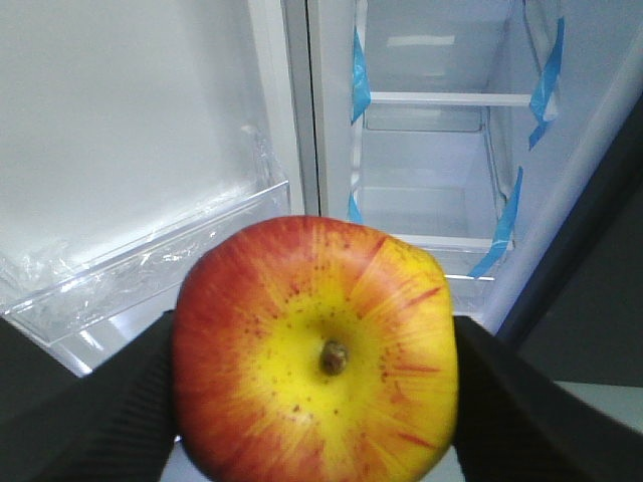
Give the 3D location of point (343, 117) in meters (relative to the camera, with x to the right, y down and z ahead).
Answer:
(0.030, -0.142, 0.655)

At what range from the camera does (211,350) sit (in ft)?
0.284

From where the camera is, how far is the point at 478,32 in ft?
3.341

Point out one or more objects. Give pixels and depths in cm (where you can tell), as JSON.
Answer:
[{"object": "white shelf", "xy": [446, 97]}, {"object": "door bin", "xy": [152, 272], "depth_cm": 47.6}, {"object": "apple", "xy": [316, 340], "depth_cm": 9.3}, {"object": "open fridge", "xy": [433, 152], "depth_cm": 116.2}]

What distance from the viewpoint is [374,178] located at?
1245mm

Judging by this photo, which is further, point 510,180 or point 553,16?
point 510,180

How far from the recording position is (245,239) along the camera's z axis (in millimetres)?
101

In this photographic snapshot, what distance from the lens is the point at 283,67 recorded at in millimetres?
450

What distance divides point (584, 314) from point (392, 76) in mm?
633

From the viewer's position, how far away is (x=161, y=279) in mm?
486

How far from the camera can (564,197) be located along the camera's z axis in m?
0.723

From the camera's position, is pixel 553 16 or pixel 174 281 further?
pixel 553 16

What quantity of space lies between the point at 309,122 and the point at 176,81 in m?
0.159

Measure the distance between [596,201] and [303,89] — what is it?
1.413ft

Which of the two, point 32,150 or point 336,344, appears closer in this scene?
point 336,344

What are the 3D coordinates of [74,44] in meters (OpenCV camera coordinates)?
(-0.181, -0.133, 0.367)

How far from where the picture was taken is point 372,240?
0.101m

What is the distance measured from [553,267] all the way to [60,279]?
705 mm
